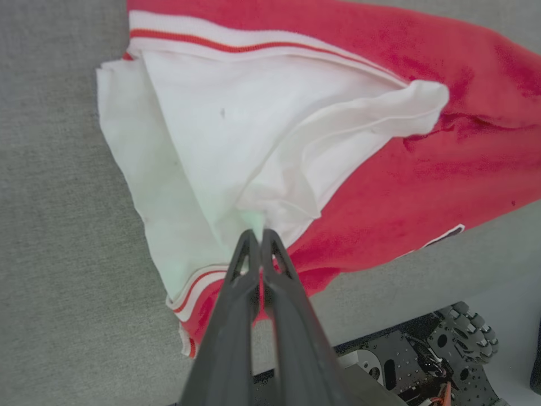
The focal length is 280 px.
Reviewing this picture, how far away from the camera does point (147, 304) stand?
163 mm

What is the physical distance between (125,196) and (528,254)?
35.2 centimetres

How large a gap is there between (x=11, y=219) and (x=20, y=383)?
0.317ft

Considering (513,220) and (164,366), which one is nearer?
(164,366)

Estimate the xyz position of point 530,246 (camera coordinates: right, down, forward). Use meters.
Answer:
(0.249, 0.042, 0.265)

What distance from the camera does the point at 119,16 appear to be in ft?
0.48

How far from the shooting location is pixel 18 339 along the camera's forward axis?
14.7cm

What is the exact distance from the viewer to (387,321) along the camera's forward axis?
0.23 m

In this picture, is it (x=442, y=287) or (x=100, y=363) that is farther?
(x=442, y=287)

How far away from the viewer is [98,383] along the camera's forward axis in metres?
0.16

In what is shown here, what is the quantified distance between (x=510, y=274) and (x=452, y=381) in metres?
0.52

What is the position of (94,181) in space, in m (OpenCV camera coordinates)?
(-0.095, -0.012, 0.146)

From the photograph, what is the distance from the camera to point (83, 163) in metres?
0.14

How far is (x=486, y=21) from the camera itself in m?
0.21

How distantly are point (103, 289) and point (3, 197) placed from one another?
2.78 inches

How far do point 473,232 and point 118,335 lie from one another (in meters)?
0.28

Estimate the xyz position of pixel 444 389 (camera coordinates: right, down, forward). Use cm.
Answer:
(38.3, 41.1, 61.3)

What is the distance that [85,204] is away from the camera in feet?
0.48

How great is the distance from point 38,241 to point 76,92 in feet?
0.27

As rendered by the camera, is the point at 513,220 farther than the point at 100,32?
Yes

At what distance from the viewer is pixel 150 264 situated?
0.520 feet

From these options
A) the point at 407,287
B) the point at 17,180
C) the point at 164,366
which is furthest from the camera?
the point at 407,287

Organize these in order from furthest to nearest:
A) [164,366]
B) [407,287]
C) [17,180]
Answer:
[407,287], [164,366], [17,180]
